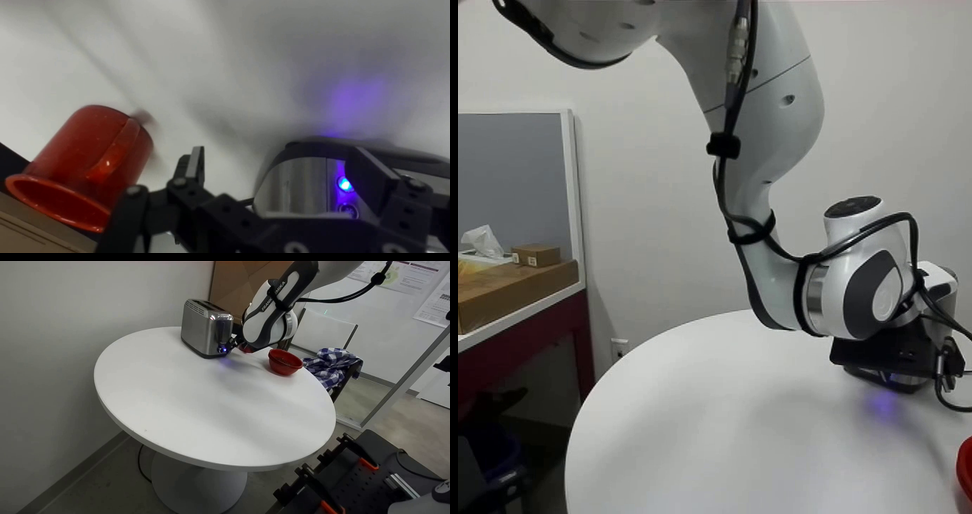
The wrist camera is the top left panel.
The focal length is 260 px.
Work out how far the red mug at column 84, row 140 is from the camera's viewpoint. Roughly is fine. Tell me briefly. 197 millimeters, roughly.
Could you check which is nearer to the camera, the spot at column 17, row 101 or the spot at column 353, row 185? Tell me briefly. That's the spot at column 353, row 185.
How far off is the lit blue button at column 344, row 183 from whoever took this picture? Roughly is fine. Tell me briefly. Around 149 millimeters.
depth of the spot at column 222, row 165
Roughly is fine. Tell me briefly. Depth: 251 millimeters.
